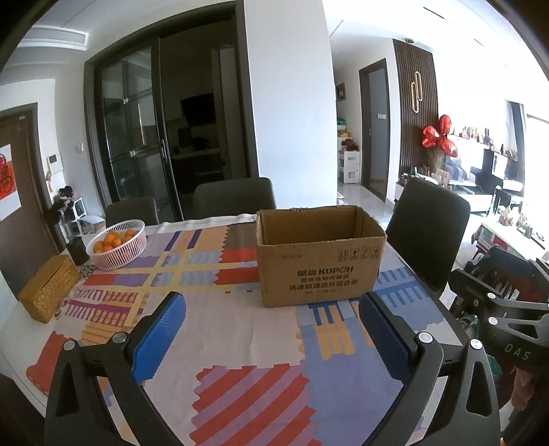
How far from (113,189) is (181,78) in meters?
1.331

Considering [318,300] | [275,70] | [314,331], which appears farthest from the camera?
[275,70]

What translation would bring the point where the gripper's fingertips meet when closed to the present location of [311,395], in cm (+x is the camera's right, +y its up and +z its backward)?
(5.8, -20.5, -11.0)

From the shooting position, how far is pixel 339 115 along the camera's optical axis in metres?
3.825

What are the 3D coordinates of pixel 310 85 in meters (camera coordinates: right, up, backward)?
(0.268, 1.037, -1.197)

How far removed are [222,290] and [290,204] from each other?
1.238 m

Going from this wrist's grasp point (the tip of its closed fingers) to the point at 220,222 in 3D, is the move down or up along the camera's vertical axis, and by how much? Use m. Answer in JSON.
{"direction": "up", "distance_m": 0.075}

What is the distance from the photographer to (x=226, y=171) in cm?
174.5

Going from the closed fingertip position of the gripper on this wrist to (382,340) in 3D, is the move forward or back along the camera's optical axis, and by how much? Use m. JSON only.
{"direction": "back", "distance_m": 0.053}

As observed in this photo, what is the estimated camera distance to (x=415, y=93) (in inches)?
65.46

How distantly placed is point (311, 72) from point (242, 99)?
0.528m

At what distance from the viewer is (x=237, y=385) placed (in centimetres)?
26.4

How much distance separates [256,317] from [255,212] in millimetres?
599

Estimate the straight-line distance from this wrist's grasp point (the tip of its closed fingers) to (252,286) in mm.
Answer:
353

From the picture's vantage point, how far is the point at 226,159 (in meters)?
1.680

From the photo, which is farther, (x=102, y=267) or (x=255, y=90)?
(x=255, y=90)

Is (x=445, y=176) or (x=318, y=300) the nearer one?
(x=318, y=300)

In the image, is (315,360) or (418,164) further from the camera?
(418,164)

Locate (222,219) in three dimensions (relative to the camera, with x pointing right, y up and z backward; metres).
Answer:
(-0.194, 0.057, -0.817)

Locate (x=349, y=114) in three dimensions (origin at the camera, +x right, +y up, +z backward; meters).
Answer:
(1.484, 2.265, -3.377)

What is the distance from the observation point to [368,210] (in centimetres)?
254.2

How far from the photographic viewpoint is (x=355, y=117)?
318.2 centimetres

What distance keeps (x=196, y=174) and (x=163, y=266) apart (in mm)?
2494

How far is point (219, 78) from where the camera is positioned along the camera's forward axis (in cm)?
132.7

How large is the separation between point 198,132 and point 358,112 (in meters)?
2.670

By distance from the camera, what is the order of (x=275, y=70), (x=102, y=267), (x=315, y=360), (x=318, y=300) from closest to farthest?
(x=315, y=360) < (x=318, y=300) < (x=102, y=267) < (x=275, y=70)

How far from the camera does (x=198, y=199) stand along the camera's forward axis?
918 millimetres
